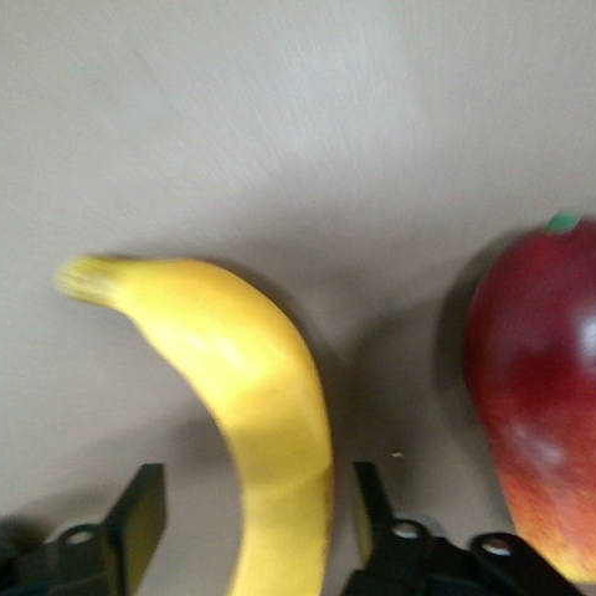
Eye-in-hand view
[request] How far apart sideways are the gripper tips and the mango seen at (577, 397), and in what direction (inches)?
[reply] That's 3.4 in right.
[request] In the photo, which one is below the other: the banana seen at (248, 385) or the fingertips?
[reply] The fingertips appear below the banana seen at (248, 385) in the photo.
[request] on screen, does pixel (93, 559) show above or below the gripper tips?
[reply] In the frame, pixel (93, 559) is below the gripper tips.
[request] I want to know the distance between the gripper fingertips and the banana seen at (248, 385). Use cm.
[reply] approx 3.7 cm
